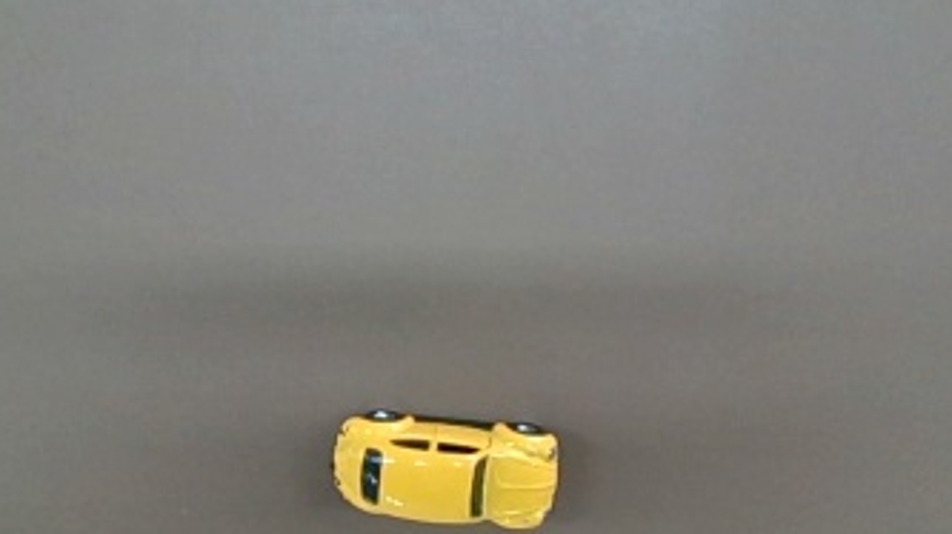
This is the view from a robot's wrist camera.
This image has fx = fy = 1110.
From the image, the width of the yellow beetle car is estimated at 48 millimeters.
At full length, the yellow beetle car measures close to 106 millimeters.
From where the picture was taken, the yellow beetle car is about 506 millimeters away.
